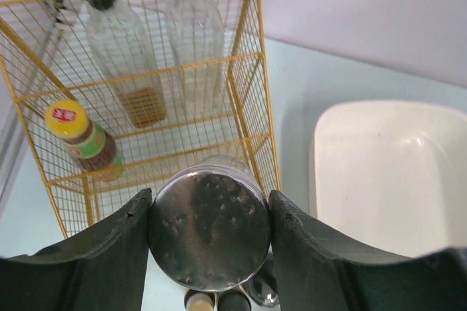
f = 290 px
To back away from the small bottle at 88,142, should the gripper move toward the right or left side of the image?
right

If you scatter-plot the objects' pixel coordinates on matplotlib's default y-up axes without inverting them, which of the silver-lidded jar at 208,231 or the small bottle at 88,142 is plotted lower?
the small bottle

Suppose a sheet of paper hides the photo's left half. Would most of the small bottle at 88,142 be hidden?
yes

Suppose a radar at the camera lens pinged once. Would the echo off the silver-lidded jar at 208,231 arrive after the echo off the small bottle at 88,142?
no

